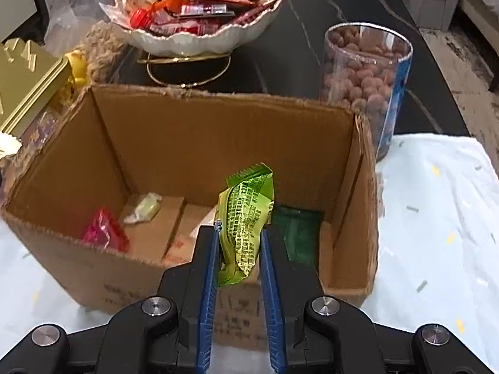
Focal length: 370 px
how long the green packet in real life approx. 4.0 cm
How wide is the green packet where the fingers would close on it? approx. 1.4 cm
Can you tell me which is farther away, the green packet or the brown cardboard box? the brown cardboard box
